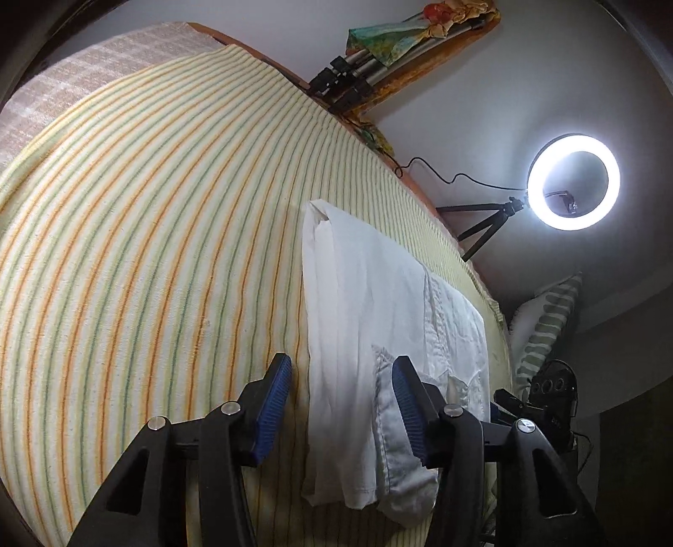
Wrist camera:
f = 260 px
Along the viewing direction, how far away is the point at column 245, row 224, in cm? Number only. 14.3
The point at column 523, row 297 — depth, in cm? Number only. 86.3
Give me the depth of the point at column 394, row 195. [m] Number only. 0.348
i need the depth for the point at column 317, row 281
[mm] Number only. 155
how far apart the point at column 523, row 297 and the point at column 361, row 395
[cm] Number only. 104.5
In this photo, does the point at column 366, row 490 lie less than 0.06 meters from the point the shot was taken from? No.
